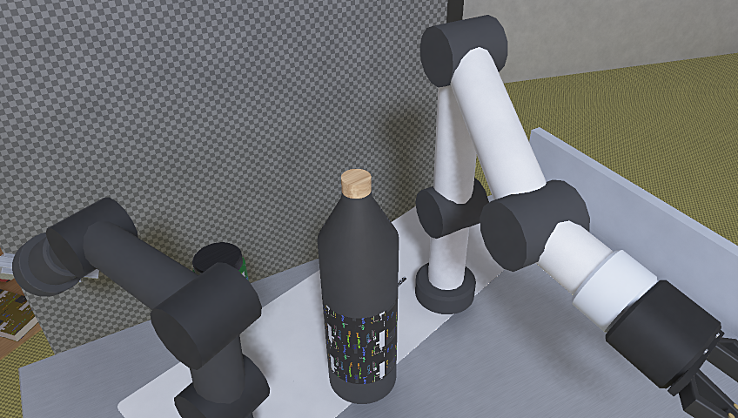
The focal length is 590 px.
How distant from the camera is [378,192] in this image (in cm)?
136.1

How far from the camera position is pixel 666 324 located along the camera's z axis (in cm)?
45.1

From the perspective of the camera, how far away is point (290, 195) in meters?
1.240

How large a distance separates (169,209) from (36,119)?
28.0cm

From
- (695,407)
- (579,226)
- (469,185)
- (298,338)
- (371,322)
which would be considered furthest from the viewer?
(298,338)

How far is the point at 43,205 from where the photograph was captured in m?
0.991

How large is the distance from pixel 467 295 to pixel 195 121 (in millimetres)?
572

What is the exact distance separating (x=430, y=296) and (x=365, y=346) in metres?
0.195

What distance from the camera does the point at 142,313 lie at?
120.9 centimetres

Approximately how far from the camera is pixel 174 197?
1.107 m

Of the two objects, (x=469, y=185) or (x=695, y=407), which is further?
(x=469, y=185)

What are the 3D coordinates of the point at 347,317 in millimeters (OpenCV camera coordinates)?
(-23, 119, 643)

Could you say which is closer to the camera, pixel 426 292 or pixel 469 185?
pixel 469 185

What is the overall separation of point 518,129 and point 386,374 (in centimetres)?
33.7

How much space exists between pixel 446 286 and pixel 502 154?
32.3 cm

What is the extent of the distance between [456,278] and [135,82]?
1.990 feet

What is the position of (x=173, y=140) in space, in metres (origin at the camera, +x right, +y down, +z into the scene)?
(-0.349, -0.122, 1.047)

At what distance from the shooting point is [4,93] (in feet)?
2.873

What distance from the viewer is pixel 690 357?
0.437m

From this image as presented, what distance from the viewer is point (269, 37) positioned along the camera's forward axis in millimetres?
1034

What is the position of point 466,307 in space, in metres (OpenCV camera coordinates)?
(0.141, 0.144, 0.853)

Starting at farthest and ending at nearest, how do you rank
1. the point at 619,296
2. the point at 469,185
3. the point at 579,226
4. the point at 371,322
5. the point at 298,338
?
the point at 298,338, the point at 469,185, the point at 371,322, the point at 579,226, the point at 619,296
